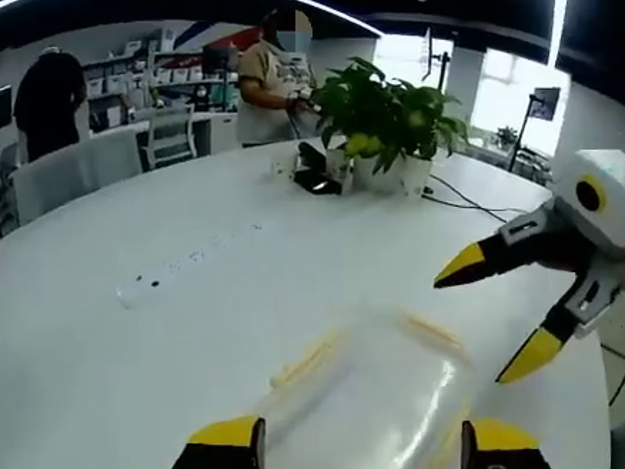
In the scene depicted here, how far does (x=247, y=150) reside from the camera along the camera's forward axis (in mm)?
1109

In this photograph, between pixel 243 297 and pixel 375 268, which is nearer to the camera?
pixel 243 297

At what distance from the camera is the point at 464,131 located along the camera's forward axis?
66.7 cm

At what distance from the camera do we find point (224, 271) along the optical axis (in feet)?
1.312

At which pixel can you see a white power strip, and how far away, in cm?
[141,287], 35.8 cm

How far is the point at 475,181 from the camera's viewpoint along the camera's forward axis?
41.06 inches

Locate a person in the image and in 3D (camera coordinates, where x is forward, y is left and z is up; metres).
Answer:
[264,80], at (1.379, 0.266, 0.782)

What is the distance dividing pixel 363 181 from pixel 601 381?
657 millimetres

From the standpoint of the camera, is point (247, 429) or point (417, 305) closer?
point (247, 429)

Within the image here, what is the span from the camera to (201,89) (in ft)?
13.897

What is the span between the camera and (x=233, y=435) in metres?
0.080

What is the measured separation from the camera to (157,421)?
19.8cm

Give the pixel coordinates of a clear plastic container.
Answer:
(367,422)

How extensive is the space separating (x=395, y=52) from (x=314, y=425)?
21.680 ft

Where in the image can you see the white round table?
[70, 358]

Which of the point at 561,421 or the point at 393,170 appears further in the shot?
the point at 393,170

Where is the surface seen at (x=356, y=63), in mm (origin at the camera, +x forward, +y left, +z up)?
(677, -90, 441)

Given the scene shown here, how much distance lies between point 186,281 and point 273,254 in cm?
13.5

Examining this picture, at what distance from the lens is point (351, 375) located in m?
0.258

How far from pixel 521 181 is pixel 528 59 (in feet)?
15.890

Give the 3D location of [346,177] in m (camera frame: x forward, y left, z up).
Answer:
(0.770, -0.083, 0.148)

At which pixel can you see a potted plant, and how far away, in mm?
[387,119], 629 mm
